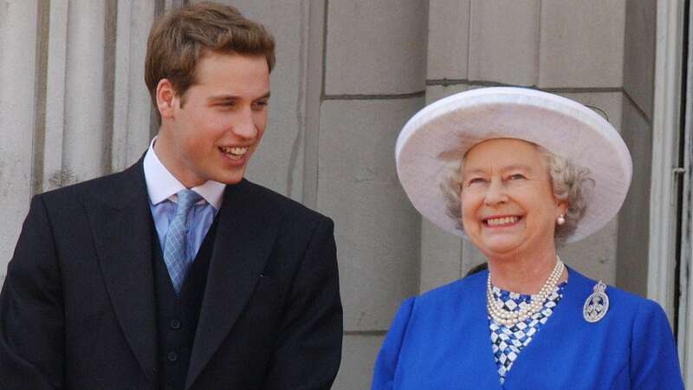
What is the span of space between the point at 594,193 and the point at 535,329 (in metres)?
0.45

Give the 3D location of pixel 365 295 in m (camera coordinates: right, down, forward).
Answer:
(0.07, 0.36, 11.41)

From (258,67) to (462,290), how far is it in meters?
0.84

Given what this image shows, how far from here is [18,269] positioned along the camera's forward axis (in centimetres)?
831

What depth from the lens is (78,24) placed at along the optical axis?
11.2 m

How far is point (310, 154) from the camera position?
11562mm

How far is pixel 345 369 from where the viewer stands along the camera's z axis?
1147 cm

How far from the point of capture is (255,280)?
27.7 feet

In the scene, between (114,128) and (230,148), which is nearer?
(230,148)

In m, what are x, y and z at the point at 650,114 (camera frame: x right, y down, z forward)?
(1.14, -0.30, 11.89)

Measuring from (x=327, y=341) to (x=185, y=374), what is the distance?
421 mm

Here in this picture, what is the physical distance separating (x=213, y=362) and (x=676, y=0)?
13.6 ft

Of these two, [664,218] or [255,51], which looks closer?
[255,51]

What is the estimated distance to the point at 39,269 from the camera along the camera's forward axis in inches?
327

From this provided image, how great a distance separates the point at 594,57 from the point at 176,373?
3188 mm

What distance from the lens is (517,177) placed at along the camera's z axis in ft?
25.3

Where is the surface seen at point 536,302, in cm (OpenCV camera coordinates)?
(46, 26, 777)

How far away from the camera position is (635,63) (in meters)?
11.4

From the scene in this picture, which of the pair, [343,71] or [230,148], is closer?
[230,148]

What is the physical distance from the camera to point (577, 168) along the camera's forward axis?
778cm

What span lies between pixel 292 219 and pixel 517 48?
2435 millimetres
